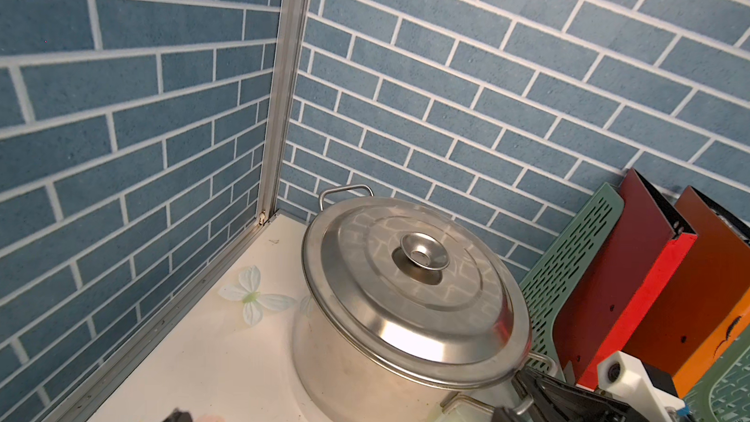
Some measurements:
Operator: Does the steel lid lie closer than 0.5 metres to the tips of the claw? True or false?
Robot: True
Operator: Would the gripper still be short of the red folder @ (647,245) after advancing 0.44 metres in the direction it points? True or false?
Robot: False
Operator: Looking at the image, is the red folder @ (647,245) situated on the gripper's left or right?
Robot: Right
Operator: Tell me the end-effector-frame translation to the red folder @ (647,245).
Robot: 0.334 metres right, 0.069 metres down, 0.235 metres forward
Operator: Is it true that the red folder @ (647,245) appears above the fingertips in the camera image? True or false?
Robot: True
